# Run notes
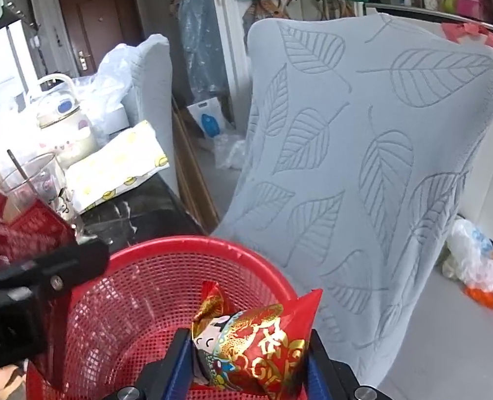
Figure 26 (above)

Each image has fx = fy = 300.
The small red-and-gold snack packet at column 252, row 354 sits 9.3 cm from the camera.
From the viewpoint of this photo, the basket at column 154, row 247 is 21.3 cm away.
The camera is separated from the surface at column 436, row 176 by 30.2 cm.
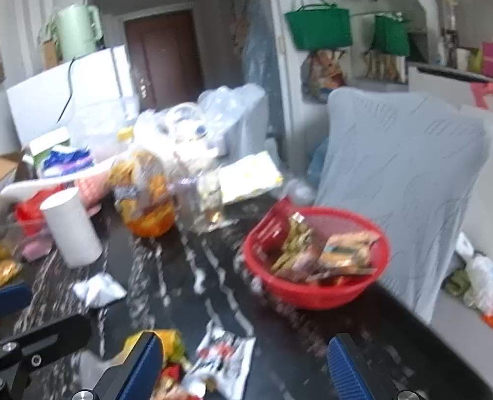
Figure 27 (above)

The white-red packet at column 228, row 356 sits 25.9 cm from the camera.
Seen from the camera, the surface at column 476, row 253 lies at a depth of 124.0 cm.
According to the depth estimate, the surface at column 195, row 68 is 382.3 cm from the camera.
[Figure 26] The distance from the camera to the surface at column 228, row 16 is 162.8 cm.
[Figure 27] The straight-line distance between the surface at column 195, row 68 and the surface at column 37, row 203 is 372.6 cm.
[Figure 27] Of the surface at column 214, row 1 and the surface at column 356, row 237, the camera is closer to the surface at column 356, row 237.
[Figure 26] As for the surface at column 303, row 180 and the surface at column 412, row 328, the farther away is the surface at column 412, row 328.
